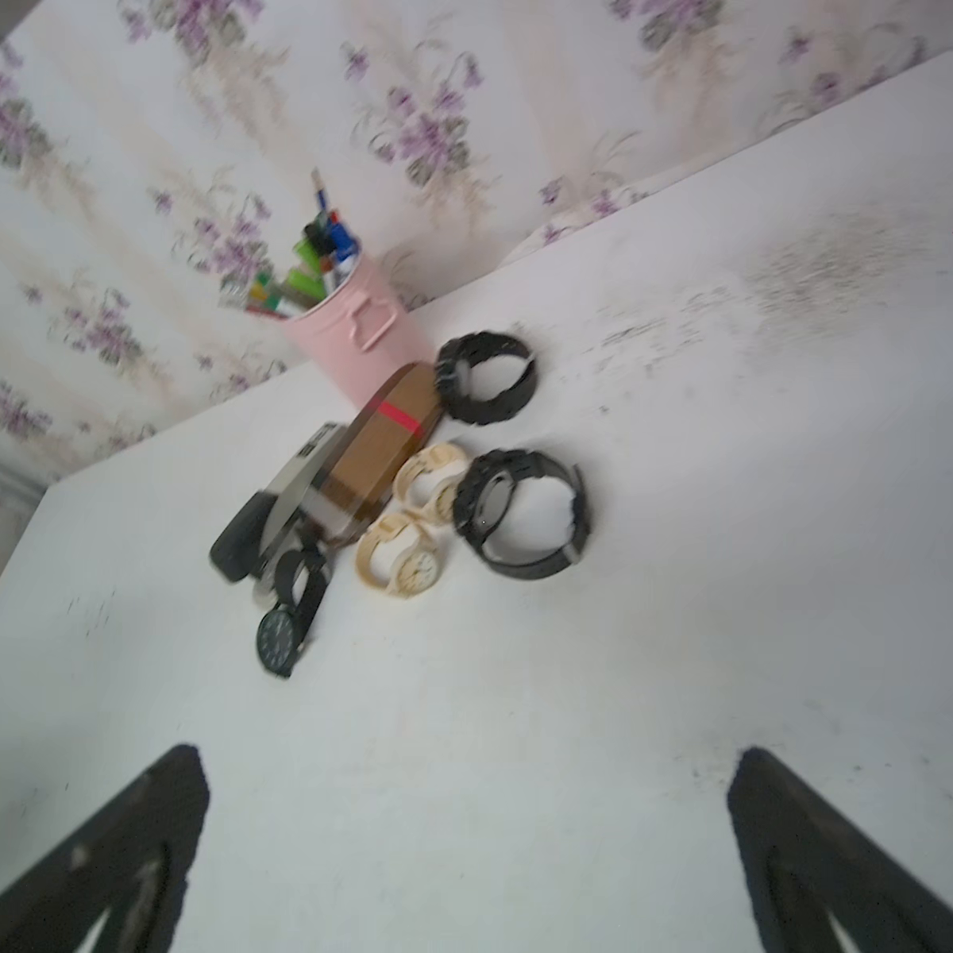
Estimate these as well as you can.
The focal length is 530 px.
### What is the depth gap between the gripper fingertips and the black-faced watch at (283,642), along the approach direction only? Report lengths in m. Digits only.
0.224

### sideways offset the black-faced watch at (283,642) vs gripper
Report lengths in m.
left by 0.126

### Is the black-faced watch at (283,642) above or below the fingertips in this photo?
above

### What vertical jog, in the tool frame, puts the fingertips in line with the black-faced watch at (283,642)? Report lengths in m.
down by 0.180

